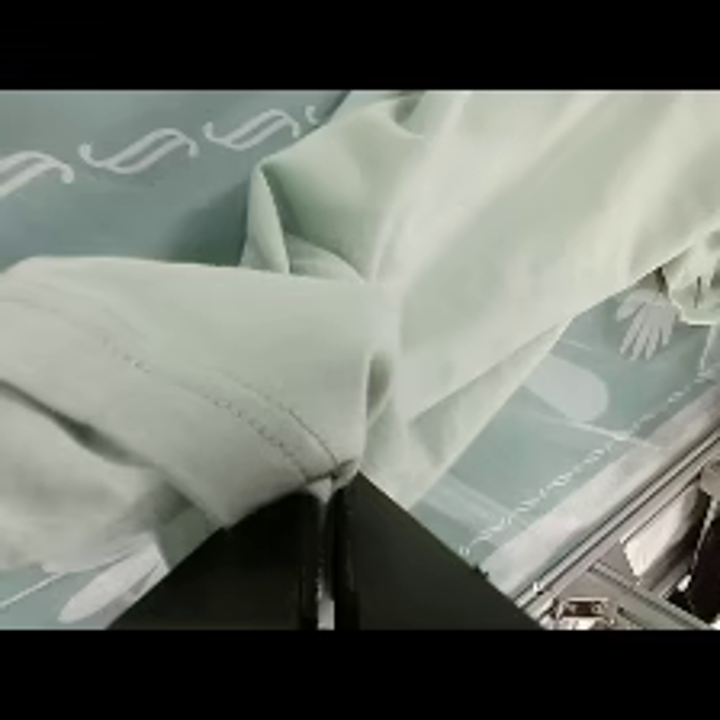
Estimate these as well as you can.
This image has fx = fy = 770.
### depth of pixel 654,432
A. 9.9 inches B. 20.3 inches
B

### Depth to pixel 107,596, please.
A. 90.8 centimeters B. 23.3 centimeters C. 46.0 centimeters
B

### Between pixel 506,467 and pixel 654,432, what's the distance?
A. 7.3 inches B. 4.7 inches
A

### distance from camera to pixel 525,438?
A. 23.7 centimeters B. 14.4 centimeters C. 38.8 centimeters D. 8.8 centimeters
C

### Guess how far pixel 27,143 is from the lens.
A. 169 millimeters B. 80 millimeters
A

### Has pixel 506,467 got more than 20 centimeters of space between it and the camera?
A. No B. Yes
B

